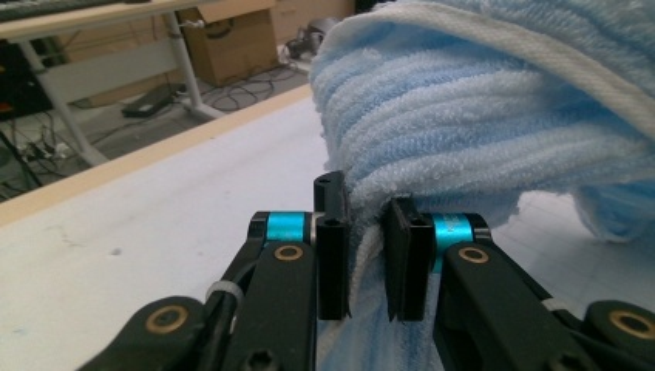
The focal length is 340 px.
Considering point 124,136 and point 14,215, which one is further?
point 124,136

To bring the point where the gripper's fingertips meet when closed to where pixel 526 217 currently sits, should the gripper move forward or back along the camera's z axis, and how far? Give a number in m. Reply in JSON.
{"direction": "forward", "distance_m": 0.108}

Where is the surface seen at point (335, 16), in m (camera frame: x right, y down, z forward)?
(0.072, -1.482, 2.924)

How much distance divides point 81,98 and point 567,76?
1854mm

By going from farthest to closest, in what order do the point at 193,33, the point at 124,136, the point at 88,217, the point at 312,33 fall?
the point at 312,33 → the point at 193,33 → the point at 124,136 → the point at 88,217

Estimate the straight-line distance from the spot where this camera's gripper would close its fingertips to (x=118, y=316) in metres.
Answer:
0.156

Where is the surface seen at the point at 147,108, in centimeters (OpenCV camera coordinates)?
(-104.2, -44.3, 192.9)

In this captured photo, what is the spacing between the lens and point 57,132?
1687mm

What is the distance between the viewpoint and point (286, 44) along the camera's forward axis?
2559mm

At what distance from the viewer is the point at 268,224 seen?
8.5cm

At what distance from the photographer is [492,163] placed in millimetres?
93

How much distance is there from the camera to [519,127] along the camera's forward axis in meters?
0.095

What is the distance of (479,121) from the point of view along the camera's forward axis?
94 millimetres

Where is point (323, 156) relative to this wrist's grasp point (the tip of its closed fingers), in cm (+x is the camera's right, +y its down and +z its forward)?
(-1.3, -3.3, 18.2)

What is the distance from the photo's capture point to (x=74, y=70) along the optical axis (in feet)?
4.720

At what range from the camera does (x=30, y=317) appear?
0.185m

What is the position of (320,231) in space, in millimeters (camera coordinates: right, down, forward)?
(-2, 11, 78)

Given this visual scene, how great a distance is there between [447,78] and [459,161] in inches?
1.00

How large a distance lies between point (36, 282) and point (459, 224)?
25.0cm

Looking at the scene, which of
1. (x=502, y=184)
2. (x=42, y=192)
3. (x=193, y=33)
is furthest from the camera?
(x=193, y=33)

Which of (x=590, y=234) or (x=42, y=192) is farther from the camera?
(x=42, y=192)

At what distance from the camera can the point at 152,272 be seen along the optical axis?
0.205 m

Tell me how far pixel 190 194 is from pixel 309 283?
9.04 inches

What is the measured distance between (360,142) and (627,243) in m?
0.201

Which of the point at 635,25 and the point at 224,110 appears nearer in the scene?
the point at 635,25

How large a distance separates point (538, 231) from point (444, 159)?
16.0cm

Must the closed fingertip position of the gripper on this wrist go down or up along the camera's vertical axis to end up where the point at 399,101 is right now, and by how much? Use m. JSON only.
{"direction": "up", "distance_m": 0.032}
